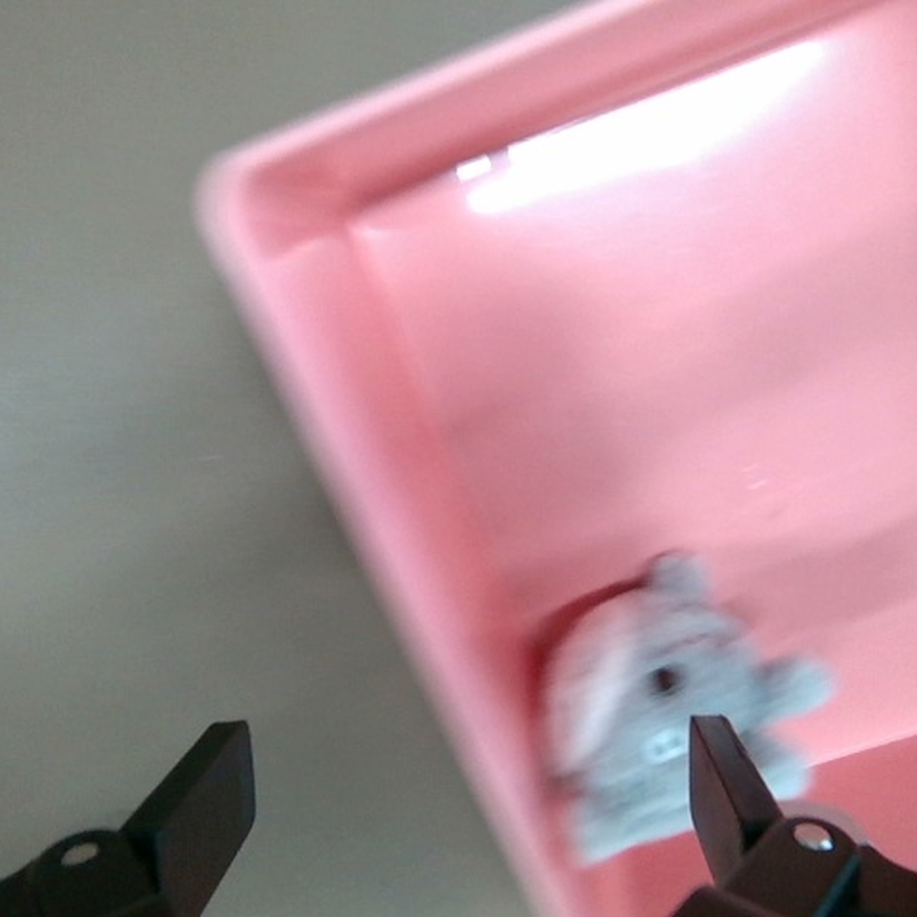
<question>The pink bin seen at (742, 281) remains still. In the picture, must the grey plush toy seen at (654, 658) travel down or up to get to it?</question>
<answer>Up.</answer>
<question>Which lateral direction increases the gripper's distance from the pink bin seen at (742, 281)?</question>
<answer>Left.</answer>
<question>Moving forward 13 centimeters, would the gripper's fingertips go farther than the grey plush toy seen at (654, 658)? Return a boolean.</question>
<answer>True</answer>
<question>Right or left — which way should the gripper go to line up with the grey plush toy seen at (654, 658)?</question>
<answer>Right.</answer>
